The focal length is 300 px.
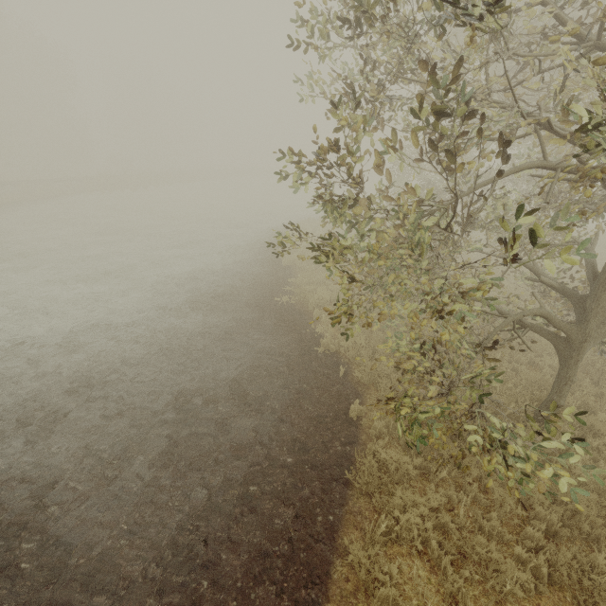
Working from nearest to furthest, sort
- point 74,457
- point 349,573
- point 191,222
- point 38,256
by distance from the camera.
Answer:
point 349,573 < point 74,457 < point 38,256 < point 191,222

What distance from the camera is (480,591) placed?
3.72 meters

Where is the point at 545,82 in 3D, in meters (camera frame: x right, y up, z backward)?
(2.74, 2.48, -3.42)

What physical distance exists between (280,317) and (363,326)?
6073 mm

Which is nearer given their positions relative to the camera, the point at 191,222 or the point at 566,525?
the point at 566,525

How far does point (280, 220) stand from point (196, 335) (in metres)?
16.4

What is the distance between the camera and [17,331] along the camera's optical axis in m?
8.28

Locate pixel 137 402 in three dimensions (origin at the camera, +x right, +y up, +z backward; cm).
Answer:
(-338, -204, -620)

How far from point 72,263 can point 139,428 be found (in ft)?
35.6

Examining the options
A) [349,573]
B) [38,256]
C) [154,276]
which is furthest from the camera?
[38,256]

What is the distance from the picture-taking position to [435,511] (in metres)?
4.18

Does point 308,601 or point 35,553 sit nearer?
point 308,601

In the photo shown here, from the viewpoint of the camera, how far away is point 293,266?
13.8m

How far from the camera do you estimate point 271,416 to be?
6.04m

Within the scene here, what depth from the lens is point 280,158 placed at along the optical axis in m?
3.81

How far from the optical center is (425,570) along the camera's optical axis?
3.88 meters

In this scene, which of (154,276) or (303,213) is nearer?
(154,276)

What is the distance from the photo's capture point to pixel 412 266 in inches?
121

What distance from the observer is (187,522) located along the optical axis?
4.27 meters
